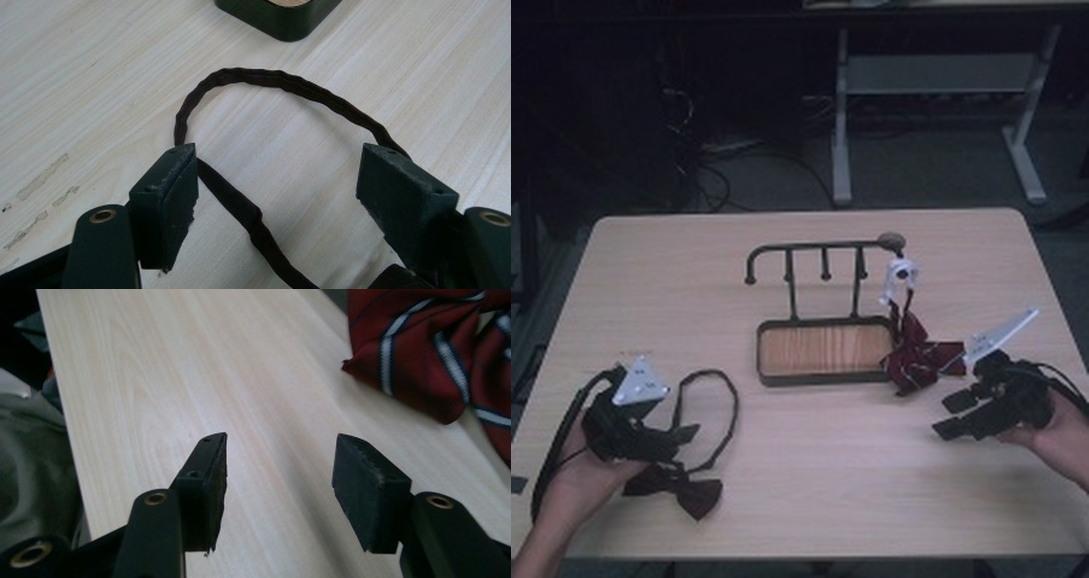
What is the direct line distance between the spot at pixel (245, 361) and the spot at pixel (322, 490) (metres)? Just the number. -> 0.104
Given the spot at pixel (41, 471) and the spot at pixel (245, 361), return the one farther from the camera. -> spot at pixel (41, 471)
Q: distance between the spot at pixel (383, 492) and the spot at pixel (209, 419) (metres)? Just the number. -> 0.134
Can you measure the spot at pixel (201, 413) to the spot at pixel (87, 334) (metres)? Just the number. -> 0.152
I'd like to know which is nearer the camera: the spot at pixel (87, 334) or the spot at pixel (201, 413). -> spot at pixel (201, 413)
